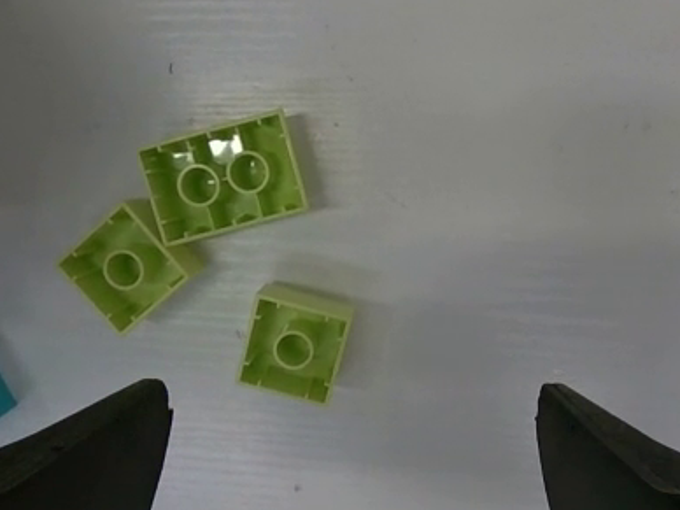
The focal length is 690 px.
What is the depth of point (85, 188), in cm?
23.4
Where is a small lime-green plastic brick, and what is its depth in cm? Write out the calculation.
Pixel: (121, 267)
Endpoints: (97, 228), (163, 301)
Apparent size = √((163 − 97)² + (301 − 228)²) = 98 px
Actual size ≈ 3.1 cm
Distance = focal length × actual size ÷ apparent size = 690 × 3.1 ÷ 98 = 21.8 cm
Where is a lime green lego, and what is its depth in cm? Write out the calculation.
Pixel: (230, 176)
Endpoints: (153, 198), (295, 160)
Apparent size = √((295 − 153)² + (198 − 160)²) = 147 px
Actual size ≈ 4.6 cm
Distance = focal length × actual size ÷ apparent size = 690 × 4.6 ÷ 147 = 21.6 cm
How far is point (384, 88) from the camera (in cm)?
22.5
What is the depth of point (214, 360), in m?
0.25
